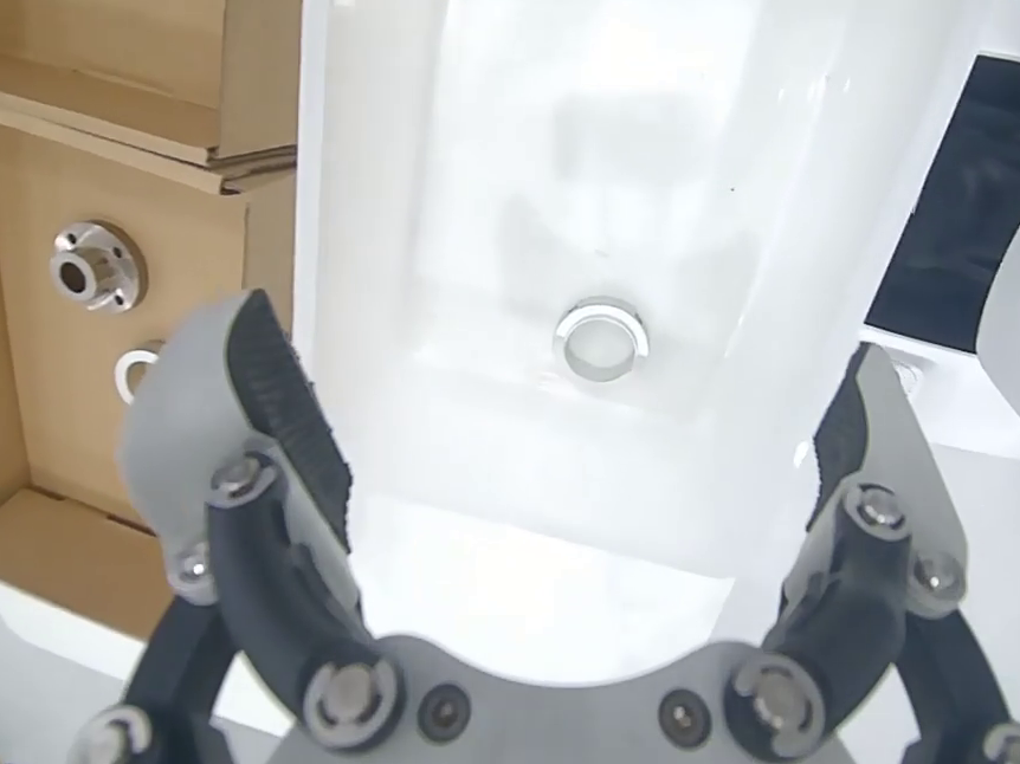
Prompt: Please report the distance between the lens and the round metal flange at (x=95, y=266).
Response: Approx. 30.5 cm.

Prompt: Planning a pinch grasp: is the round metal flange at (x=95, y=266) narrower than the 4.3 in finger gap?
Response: Yes.

